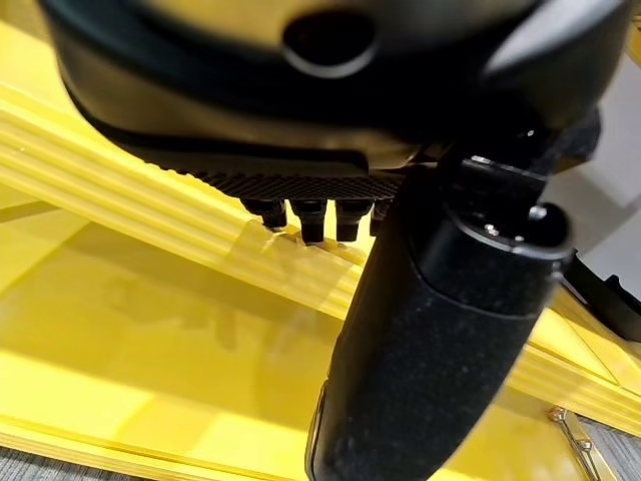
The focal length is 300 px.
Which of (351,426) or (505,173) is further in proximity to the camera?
(351,426)

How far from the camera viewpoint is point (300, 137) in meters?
0.060

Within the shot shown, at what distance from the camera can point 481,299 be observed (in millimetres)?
63

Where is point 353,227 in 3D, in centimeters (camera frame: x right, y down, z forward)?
(0.9, -1.4, 15.8)

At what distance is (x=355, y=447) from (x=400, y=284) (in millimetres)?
50

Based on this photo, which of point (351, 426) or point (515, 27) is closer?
point (515, 27)

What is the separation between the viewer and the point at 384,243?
0.245 ft

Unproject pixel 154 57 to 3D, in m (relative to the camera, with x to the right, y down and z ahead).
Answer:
(-0.028, -0.031, 0.048)

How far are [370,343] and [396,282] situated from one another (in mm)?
18

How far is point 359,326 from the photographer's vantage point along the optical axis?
8.2 centimetres

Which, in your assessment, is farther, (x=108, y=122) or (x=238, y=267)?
(x=238, y=267)

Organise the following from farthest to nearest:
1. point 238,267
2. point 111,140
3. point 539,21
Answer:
point 238,267, point 111,140, point 539,21

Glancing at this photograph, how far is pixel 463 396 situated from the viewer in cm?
7.1

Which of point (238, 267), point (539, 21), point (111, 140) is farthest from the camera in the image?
point (238, 267)

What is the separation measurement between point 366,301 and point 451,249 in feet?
0.091

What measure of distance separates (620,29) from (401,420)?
0.090m

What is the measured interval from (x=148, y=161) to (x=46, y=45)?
0.257 m

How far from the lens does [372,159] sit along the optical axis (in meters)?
0.063

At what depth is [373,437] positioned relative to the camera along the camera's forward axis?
81 mm

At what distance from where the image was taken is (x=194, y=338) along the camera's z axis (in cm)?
40.6

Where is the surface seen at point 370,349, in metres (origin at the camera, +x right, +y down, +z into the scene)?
(0.008, 0.023, 0.076)

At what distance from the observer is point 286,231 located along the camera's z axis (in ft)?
0.547
